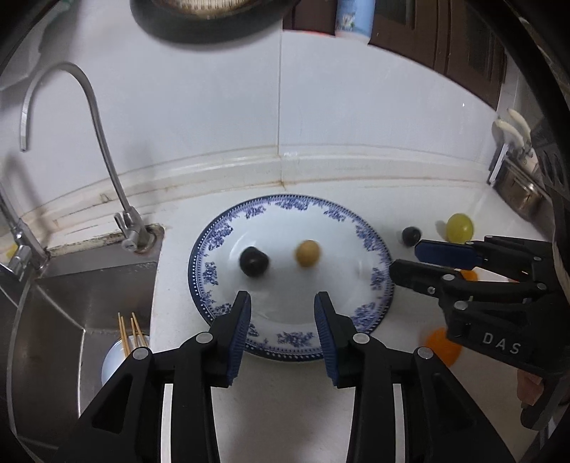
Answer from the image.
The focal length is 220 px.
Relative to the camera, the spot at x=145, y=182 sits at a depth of 29.1 cm.
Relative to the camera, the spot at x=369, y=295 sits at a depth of 20.1 cm.
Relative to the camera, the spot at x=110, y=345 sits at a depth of 30.9 cm.
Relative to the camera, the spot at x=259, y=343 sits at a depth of 16.3 cm.
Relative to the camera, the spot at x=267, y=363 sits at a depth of 16.3 cm.
